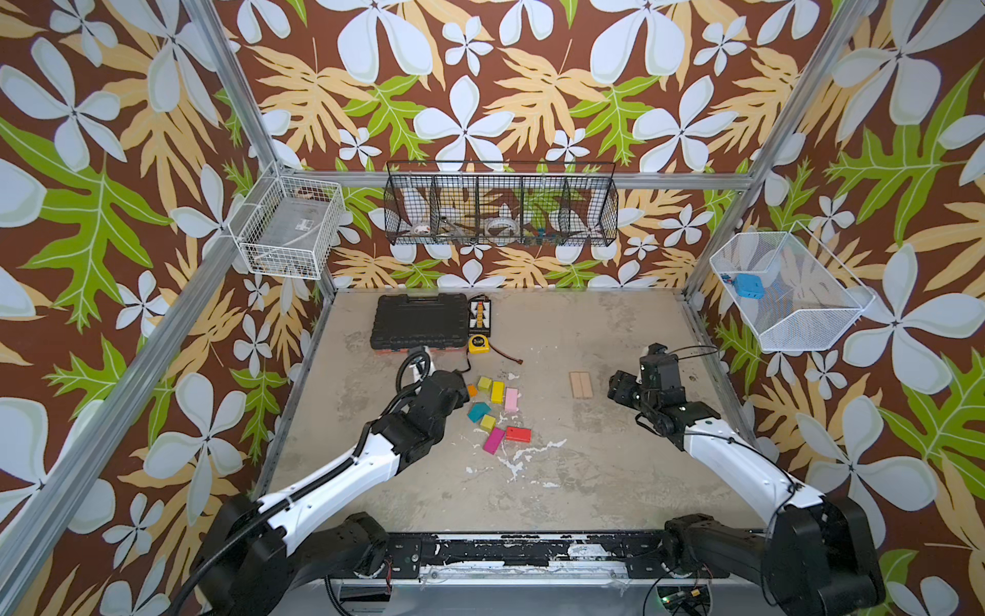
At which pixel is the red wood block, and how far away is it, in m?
(520, 435), 0.920 m
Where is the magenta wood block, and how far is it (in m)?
(492, 443), 0.904 m
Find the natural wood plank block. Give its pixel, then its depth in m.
(581, 386), 0.990 m
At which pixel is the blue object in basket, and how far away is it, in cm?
(750, 286), 87.4 cm
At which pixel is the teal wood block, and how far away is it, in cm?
(476, 410), 96.8 cm
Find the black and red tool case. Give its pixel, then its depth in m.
(402, 324), 1.098 m
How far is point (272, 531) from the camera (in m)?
0.412
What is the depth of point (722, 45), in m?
0.745
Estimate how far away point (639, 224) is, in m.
1.071
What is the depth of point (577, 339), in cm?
111.2
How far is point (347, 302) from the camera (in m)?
1.215
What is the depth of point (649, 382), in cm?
68.8
